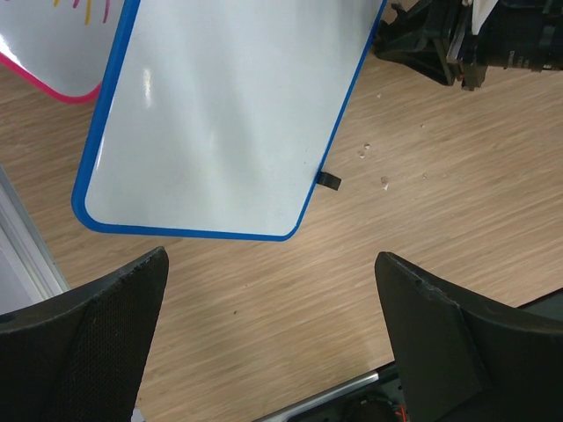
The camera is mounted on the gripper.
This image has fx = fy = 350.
Compute the depth of point (476,140) in camera coordinates. Answer in inches. 15.2 inches.
Check whether point (216,33) lies at a greater depth than point (270,354). Write 1 for yes and 0 for no. 0
Let me check the distance from point (476,140) to point (486,331). Answer in inches. 14.7 inches.
Can you estimate how far point (469,198) is from point (331,251) in inches? 6.9 inches.
Please estimate how far point (270,354) lies from point (248,352). Answer in inches. 1.0 inches.
Camera distance of point (248,352) in inches? 15.6 inches.
What distance separates point (486,331) from the camera in inches? 2.9 inches.
